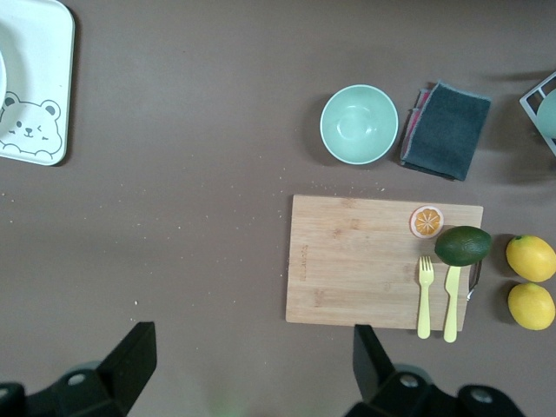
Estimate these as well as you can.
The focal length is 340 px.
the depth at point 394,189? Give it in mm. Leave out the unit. 584
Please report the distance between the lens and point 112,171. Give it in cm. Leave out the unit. 59.1
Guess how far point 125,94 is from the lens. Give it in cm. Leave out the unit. 56.6
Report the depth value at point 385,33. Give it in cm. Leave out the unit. 53.9
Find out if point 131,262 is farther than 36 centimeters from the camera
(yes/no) yes
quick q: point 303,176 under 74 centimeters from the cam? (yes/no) yes
